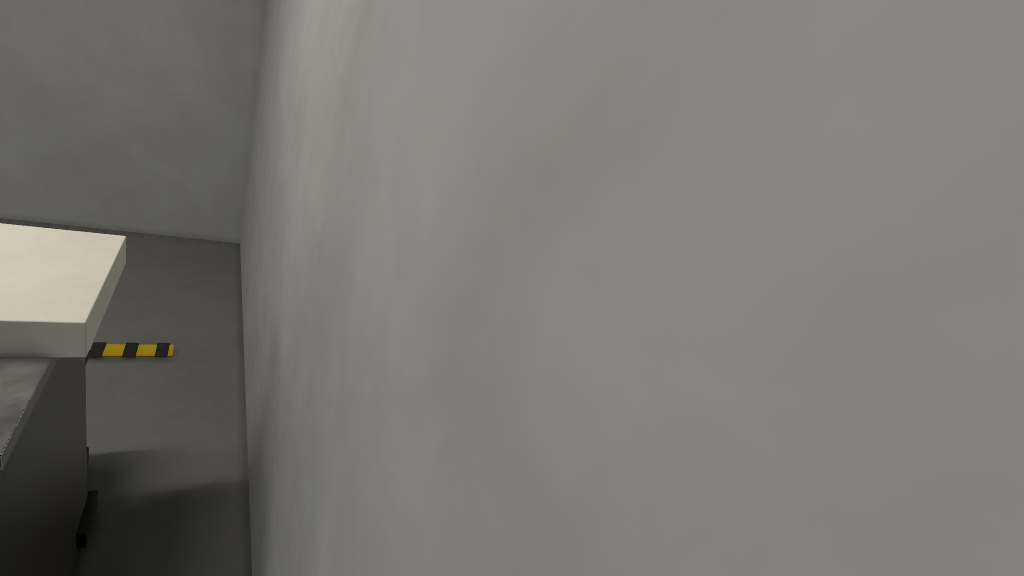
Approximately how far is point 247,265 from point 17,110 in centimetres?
162.8

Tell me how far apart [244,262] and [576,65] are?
126.47 inches

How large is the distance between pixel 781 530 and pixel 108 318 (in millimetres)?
3089

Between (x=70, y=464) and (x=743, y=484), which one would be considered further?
(x=70, y=464)

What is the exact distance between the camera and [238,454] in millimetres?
1901

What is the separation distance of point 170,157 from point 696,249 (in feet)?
12.86

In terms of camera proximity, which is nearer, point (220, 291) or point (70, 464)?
point (70, 464)

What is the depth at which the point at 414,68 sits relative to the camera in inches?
21.54

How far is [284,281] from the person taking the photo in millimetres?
1355

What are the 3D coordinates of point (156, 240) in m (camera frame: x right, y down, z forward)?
(-2.452, -0.328, 3.298)

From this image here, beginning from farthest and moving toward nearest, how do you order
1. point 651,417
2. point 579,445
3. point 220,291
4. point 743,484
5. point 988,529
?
point 220,291 → point 579,445 → point 651,417 → point 743,484 → point 988,529

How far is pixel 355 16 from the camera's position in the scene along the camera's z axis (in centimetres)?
82.7

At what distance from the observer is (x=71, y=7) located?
269.2 cm

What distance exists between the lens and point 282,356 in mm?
1281

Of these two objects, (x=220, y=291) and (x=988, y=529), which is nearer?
(x=988, y=529)

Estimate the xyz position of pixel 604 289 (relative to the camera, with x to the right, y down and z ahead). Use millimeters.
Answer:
(50, 1, 259)

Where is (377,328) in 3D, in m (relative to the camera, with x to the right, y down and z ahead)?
(-0.167, 0.050, 0.594)

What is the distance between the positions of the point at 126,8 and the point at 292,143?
242.3 cm

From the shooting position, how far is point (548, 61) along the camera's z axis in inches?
12.59

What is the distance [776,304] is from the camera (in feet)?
0.59

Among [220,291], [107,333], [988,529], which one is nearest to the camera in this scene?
[988,529]

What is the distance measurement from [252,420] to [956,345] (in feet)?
6.92

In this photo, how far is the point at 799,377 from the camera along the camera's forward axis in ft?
0.56
